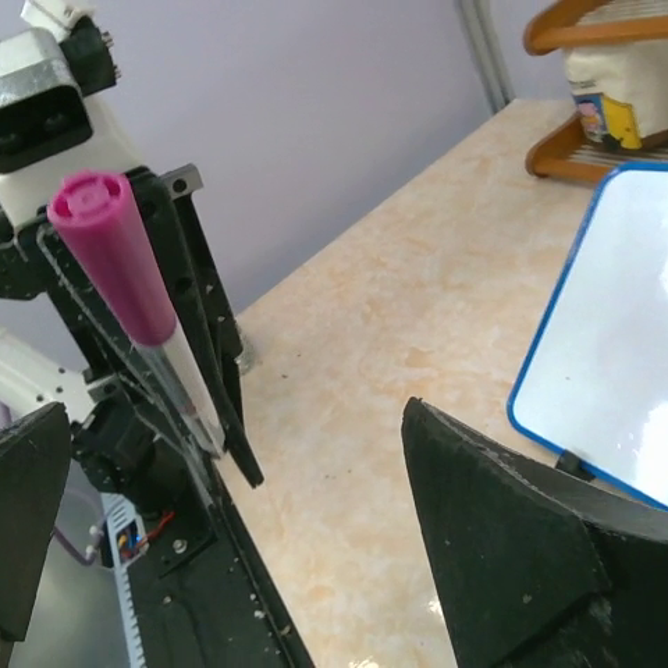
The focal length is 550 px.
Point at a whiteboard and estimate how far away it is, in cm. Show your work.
Position in the image: (607, 383)
Edge pixels: (603, 183), (603, 476)
Size in pixels = 476 - 183 = 293 px
True size ≈ 21.1 cm
Depth = focal length × true size / size in pixels = 550 × 21.1 / 293 = 39.6 cm
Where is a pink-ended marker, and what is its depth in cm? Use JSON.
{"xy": [93, 212], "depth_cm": 8.2}
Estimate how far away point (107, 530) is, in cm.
63.3
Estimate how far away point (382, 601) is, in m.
0.41
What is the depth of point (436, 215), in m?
0.75
